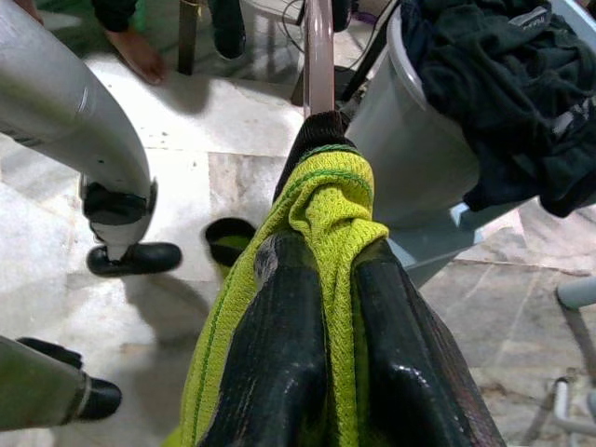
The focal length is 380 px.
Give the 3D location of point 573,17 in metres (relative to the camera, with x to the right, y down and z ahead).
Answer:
(0.450, -0.332, 0.614)

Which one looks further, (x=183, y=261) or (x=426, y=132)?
(x=183, y=261)

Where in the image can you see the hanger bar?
[318,56]

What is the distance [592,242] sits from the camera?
134.1 centimetres

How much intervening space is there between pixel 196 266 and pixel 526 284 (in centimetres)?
99.6

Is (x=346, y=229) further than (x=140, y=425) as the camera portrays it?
No

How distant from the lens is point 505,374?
100.9 centimetres

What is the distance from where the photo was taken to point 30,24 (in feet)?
0.961

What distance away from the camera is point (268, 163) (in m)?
1.064

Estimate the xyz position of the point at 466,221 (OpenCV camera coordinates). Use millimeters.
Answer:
(368, 3, 819)

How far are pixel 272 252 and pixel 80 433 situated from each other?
0.808 m

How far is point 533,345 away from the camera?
1.074 meters

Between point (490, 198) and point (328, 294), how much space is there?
47.6 centimetres

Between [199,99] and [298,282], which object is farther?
[199,99]

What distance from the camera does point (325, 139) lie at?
10.4 cm

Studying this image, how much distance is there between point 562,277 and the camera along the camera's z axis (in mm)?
1225

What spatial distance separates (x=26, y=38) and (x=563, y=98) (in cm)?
56.3

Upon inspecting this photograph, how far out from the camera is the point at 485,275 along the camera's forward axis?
3.708ft
